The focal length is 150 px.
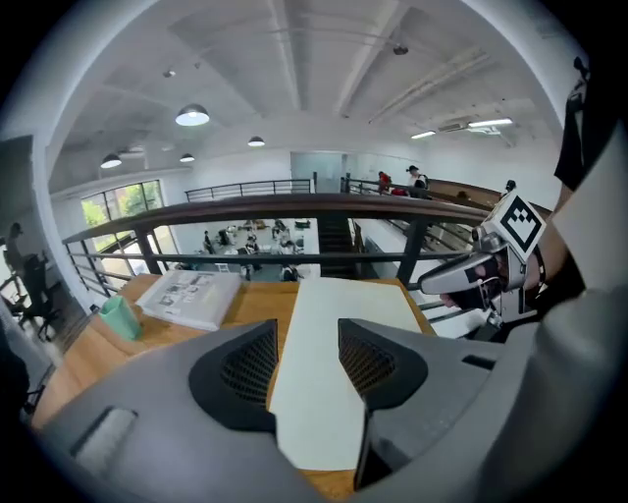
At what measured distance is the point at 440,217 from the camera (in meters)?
0.46

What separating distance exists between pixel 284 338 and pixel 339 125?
7.03 m

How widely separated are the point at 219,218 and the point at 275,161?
6.27 m

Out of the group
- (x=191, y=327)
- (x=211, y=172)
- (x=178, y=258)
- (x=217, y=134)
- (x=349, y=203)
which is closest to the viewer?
(x=191, y=327)

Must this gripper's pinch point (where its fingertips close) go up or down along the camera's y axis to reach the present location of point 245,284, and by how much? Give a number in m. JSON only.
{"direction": "down", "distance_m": 0.055}

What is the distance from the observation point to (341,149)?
5446 millimetres

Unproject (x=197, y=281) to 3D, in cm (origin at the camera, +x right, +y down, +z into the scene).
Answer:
(-32.0, 9.1, 35.2)

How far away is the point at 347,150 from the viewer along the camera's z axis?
17.916 feet

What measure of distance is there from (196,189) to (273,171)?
378.0 centimetres

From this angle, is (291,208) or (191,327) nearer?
(191,327)

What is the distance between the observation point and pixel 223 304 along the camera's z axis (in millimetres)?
308

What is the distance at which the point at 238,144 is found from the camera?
16.268 feet

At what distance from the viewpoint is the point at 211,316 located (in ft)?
0.86

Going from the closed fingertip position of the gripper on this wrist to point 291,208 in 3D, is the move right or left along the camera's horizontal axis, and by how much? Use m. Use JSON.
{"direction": "left", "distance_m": 0.068}

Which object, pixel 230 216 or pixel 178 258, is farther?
pixel 178 258

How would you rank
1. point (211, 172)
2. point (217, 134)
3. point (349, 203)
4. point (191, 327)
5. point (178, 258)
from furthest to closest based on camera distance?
point (211, 172)
point (217, 134)
point (178, 258)
point (349, 203)
point (191, 327)

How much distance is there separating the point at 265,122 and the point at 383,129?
483.5 cm

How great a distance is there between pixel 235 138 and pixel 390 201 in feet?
22.90

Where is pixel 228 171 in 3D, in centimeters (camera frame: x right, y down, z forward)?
(-357.7, -335.0, 545.5)

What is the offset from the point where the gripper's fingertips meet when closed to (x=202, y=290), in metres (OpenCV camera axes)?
(-0.288, 0.053, 0.215)

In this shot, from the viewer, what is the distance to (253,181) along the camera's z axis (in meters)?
5.78

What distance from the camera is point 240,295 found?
384mm

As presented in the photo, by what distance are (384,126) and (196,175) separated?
27.862 feet

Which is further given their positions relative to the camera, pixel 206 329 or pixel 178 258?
pixel 178 258

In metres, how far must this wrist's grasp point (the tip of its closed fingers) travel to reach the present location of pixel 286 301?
0.29

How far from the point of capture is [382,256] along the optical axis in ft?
1.84

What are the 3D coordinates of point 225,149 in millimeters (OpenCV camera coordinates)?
(-3590, -4151, 4976)
